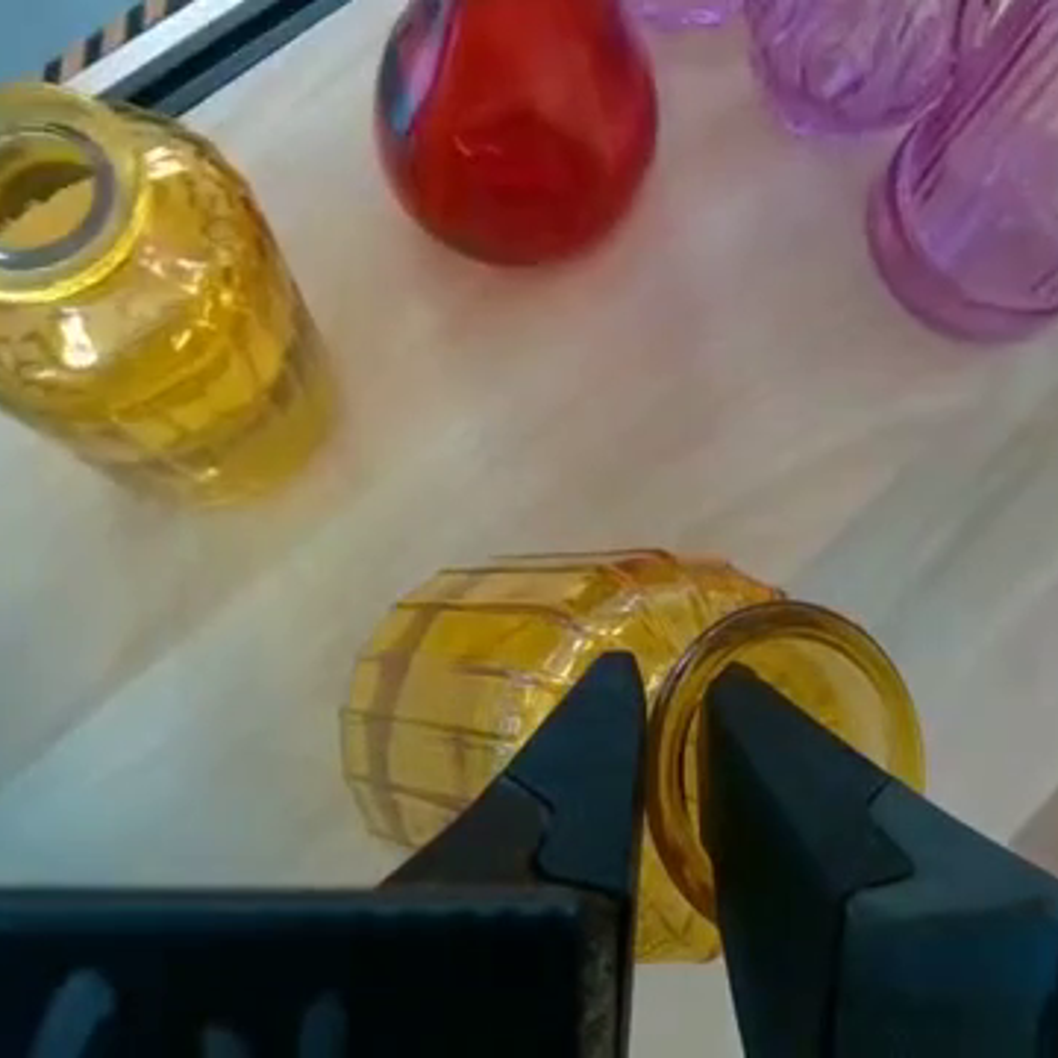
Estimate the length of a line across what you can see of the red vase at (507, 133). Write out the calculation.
Actual size ≈ 6.4 cm
Endpoints: (377, 133), (653, 133)
Apparent size = 653 − 377 = 276 px
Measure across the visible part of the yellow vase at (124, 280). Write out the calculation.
Actual size ≈ 5.8 cm
Endpoints: (34, 425), (210, 144)
Apparent size = √((210 − 34)² + (425 − 144)²) = 332 px
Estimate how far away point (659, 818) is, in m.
0.092
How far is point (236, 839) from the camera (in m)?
0.218
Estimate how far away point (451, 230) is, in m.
0.226
